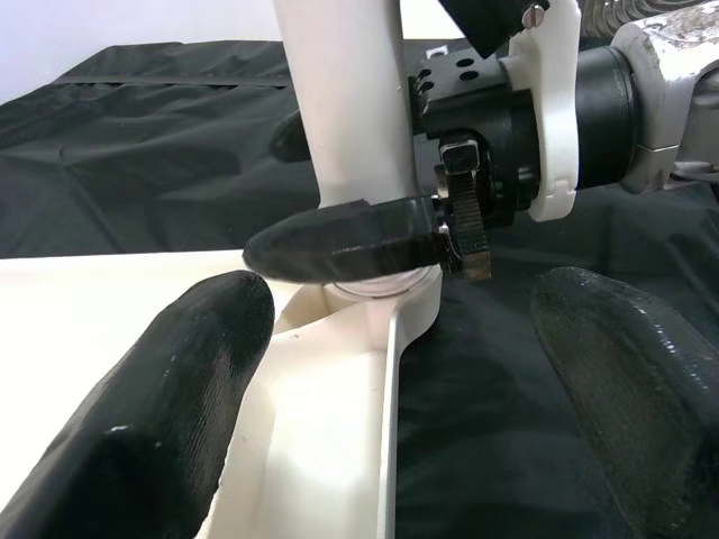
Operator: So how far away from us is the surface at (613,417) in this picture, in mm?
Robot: 71 mm
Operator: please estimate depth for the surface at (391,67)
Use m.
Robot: 0.15 m
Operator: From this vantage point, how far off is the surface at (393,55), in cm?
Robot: 15 cm
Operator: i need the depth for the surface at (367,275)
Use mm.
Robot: 142 mm
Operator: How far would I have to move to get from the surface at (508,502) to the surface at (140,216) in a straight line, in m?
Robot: 0.29 m
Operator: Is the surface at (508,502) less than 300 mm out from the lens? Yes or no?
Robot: Yes
